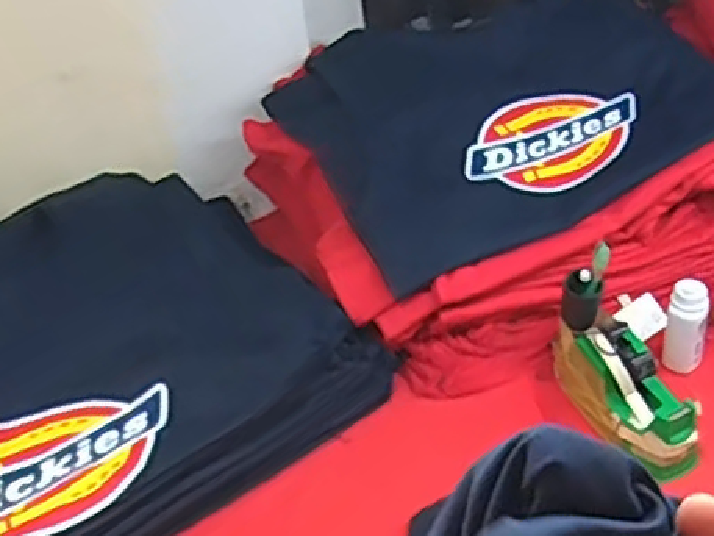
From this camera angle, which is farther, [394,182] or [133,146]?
[133,146]

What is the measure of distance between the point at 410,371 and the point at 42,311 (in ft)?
1.167

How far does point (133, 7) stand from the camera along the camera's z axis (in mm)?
1063

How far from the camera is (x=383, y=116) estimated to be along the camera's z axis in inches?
40.27

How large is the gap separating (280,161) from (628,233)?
0.418 meters

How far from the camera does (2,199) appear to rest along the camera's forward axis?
1116 mm

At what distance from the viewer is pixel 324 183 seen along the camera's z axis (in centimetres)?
100.4

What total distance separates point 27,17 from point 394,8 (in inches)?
31.03

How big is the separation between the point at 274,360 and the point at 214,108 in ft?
1.242

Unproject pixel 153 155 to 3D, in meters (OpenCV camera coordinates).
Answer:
(-0.238, -0.137, 1.137)

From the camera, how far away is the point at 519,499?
249 mm

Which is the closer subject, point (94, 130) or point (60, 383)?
point (60, 383)

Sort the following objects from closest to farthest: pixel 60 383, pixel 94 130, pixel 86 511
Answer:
pixel 86 511 → pixel 60 383 → pixel 94 130

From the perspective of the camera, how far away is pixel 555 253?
0.911 metres

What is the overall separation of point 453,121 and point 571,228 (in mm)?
188

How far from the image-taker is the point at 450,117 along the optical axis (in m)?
1.008

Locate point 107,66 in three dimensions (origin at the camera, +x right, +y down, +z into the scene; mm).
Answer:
(-281, -233, 1089)

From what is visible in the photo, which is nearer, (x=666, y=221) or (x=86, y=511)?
(x=86, y=511)

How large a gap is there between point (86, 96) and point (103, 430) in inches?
16.81

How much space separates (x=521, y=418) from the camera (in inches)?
35.01

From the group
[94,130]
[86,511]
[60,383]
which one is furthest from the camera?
[94,130]

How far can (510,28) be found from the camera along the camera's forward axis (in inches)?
42.71

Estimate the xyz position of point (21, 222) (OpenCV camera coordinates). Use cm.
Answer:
(-32.8, -4.7, 96.9)
